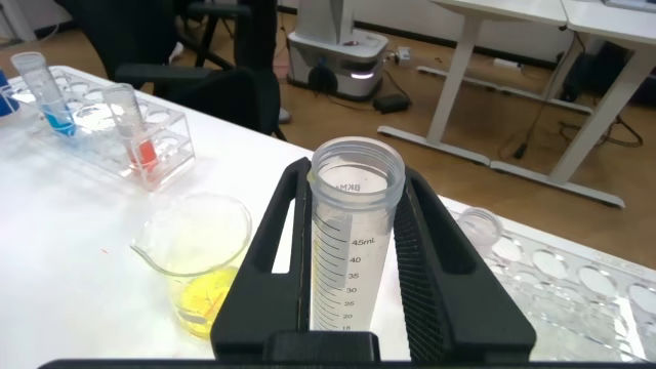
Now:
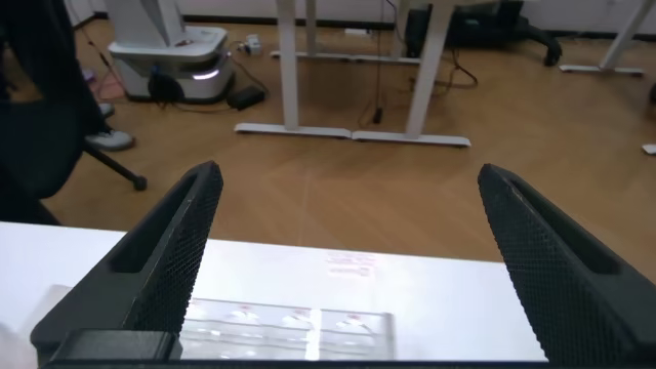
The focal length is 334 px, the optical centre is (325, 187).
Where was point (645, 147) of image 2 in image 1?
out of view
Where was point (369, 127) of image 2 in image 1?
[509, 160]
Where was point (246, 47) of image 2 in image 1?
[396, 57]
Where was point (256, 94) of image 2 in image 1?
[401, 103]
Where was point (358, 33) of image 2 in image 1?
[508, 65]
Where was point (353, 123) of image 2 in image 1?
[492, 152]
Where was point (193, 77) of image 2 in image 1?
[350, 75]
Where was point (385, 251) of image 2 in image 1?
hidden
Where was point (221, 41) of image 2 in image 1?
[383, 48]
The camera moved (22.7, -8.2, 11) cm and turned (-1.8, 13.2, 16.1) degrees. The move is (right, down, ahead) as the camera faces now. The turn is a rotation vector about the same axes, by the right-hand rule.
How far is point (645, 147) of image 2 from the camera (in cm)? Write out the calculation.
Match in image 1: out of view, so can't triangulate
Depth by eye ≈ 164.0 cm
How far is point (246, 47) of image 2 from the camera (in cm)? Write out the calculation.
Match in image 1: (396, 57)
Lens distortion: small
Without the rotation = (396, 57) rotated by (1.8, -13.2, -16.1) degrees = (279, 42)
Parallax in x = 279 - 246 = 33 px
Pixels from centre = 279 - 325 = -46 px
Depth = (focal length * move right - pixels from centre * move ahead) / parallax = (334 * 22.7 - (-46) * 11) / 33 = (7581.8 - (-506)) / 33 = 8087.8 / 33 = 245.1 cm
